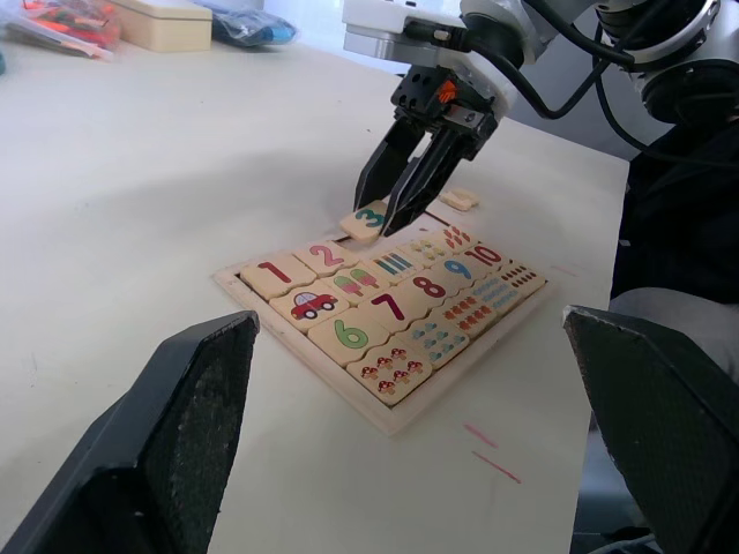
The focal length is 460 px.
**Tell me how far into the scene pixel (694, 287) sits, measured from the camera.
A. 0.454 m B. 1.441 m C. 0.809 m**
C

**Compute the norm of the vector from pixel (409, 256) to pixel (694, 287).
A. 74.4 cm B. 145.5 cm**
A

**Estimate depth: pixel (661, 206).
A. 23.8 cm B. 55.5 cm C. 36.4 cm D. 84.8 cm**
D

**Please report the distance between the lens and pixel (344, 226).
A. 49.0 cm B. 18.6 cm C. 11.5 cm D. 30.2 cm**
D

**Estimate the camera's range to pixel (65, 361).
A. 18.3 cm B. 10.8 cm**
A

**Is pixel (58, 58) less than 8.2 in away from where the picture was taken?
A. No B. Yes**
A

